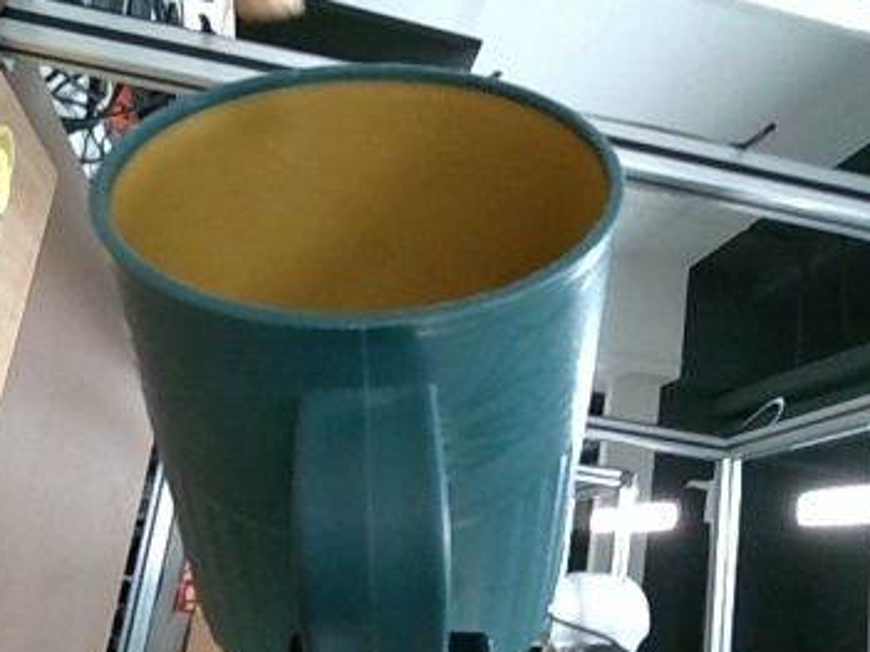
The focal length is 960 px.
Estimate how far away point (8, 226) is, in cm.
79.4
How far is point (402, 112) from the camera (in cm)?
17.7
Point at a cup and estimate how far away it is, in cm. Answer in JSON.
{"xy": [360, 251], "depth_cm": 18.6}
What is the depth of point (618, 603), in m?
1.103
